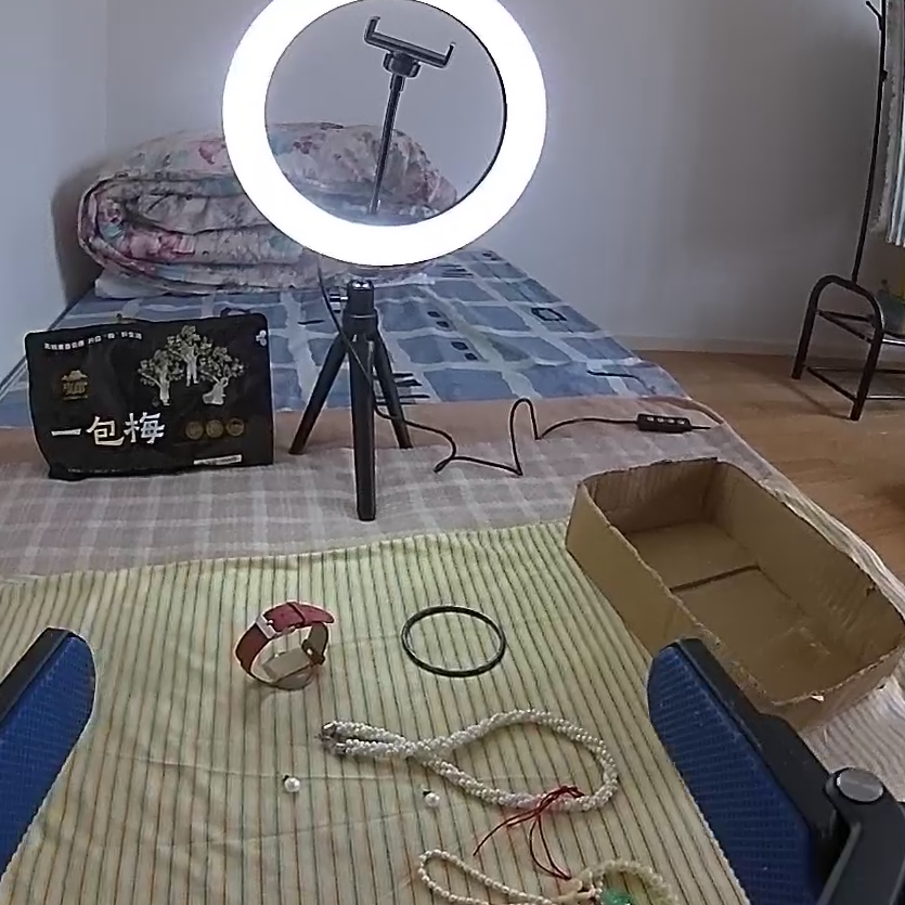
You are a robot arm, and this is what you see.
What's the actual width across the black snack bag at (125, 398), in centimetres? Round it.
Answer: 14 centimetres
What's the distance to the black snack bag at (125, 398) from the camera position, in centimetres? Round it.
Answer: 59 centimetres
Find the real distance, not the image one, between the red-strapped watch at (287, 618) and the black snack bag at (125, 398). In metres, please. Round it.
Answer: 0.31 metres
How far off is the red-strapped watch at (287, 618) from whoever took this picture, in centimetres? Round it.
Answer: 38 centimetres
